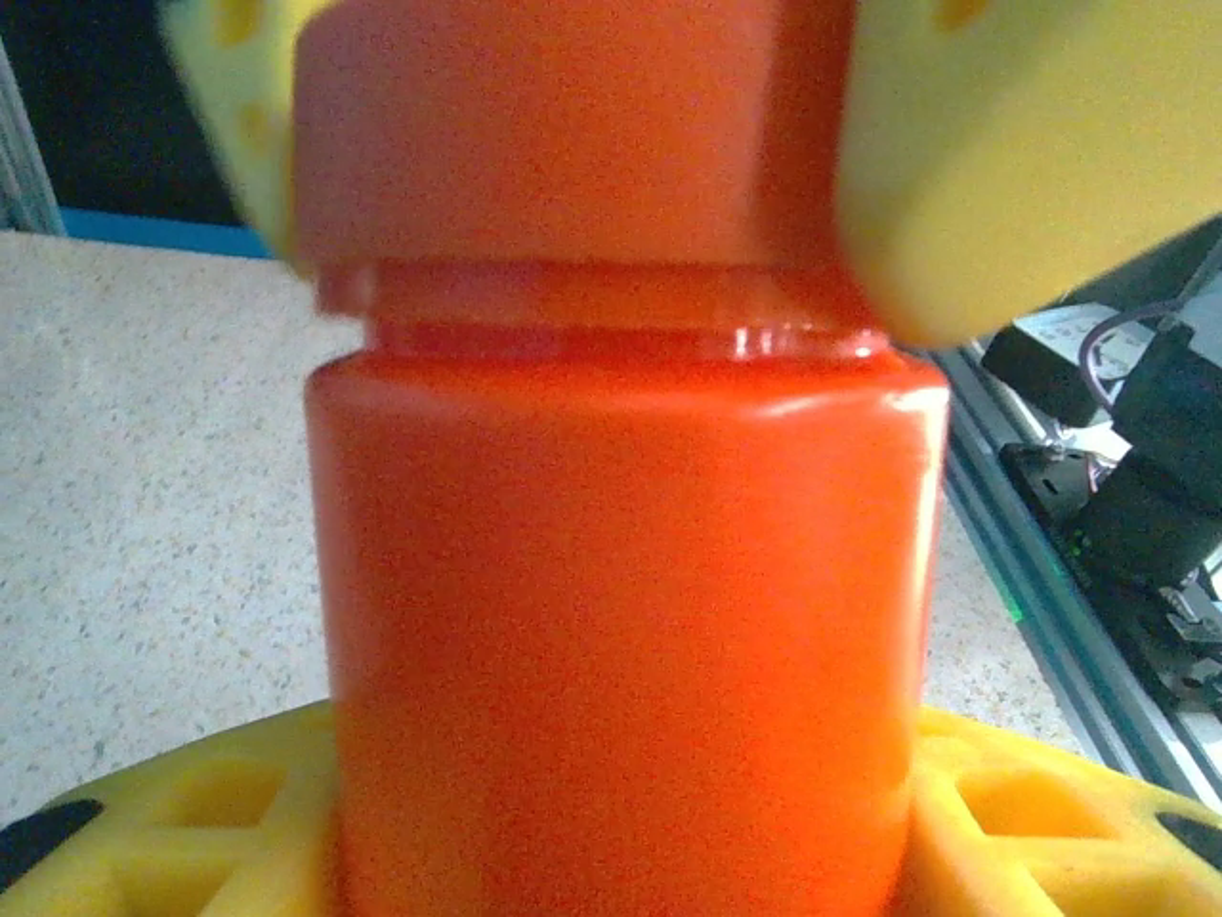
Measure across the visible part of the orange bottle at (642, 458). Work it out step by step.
True span ≈ 4.7 cm
Edges: (312, 458), (940, 458)
Span in pixels = 940 - 312 = 628 px
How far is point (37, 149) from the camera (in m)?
0.569
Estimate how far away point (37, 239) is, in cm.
54.5
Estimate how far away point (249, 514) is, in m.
0.376
